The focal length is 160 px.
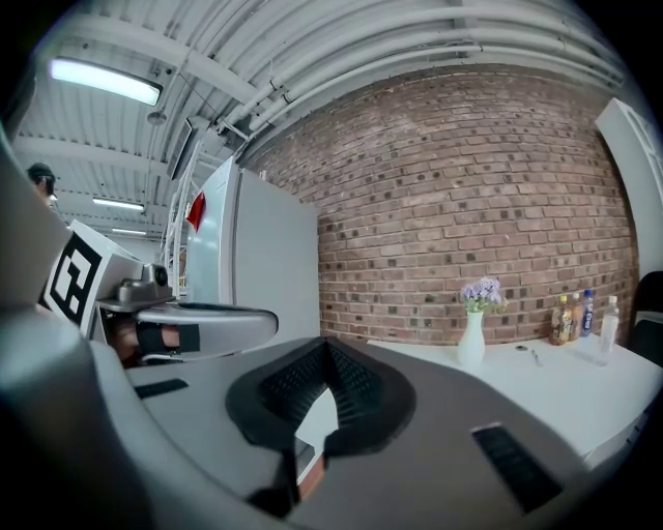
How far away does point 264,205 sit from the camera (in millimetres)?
582

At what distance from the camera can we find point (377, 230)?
78.0 cm

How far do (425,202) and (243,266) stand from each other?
2.706 feet

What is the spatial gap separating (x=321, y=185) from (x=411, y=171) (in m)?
0.558

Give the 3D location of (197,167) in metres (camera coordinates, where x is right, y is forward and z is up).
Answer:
(-0.876, 0.773, 0.649)

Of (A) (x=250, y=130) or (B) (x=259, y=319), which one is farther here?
(A) (x=250, y=130)

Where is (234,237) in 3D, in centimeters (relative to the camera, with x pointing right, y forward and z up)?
(-30.5, 46.6, 8.5)

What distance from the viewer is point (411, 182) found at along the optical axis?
0.688 meters

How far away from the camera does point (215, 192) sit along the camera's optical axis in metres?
0.471

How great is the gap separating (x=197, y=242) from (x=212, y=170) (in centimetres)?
71.1

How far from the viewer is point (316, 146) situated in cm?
102.1

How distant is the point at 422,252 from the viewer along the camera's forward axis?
0.664 metres

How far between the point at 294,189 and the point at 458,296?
1.211m

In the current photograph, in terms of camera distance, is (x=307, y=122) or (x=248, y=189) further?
(x=307, y=122)

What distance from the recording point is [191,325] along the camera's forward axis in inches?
3.01

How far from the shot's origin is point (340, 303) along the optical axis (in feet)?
2.873

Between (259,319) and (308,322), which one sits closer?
(259,319)

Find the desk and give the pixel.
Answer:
(559, 389)
